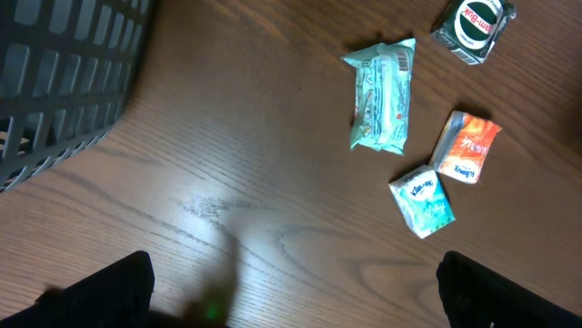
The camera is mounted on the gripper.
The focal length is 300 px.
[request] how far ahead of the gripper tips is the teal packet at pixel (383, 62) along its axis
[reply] 24.5 cm.
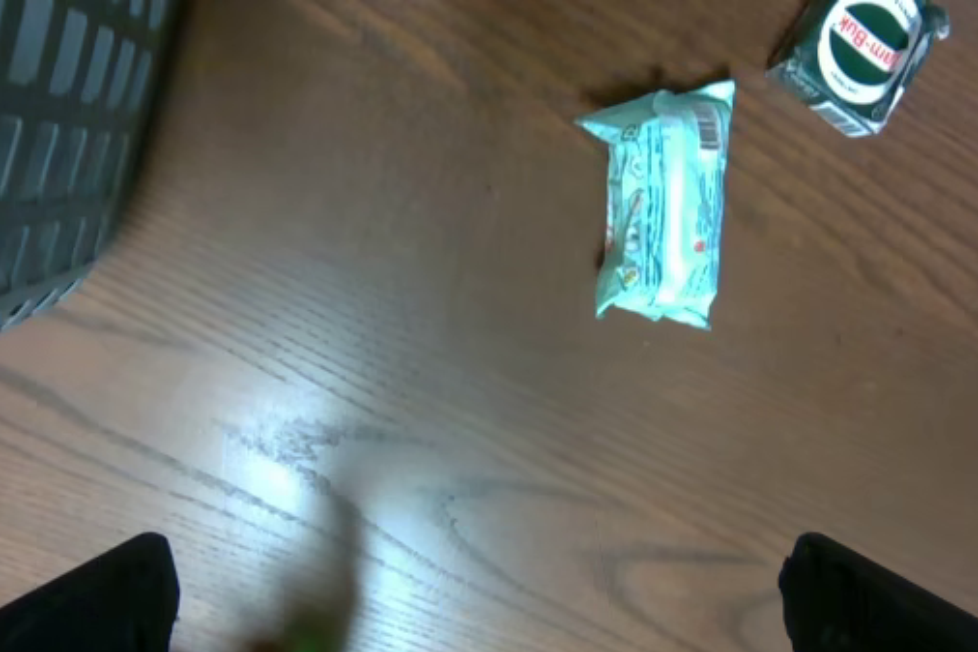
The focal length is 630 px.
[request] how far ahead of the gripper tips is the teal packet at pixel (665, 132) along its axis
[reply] 24.4 cm.
